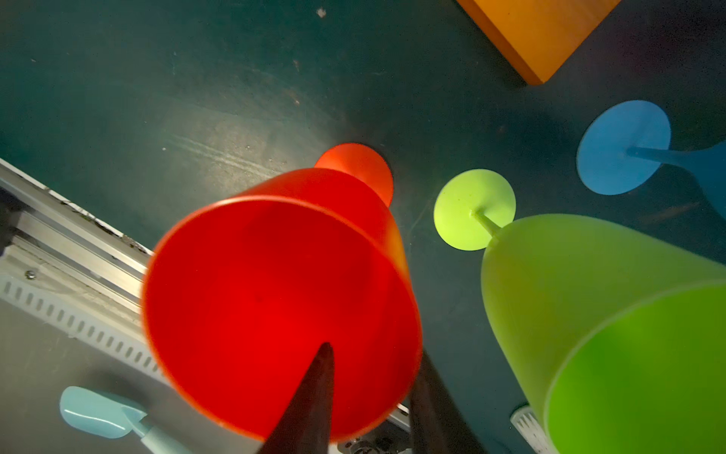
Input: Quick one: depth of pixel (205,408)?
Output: 0.085 m
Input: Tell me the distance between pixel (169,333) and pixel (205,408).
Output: 0.026 m
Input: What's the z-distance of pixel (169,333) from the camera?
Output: 0.084 m
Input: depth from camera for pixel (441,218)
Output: 0.241 m
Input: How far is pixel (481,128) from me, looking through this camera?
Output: 0.217 m
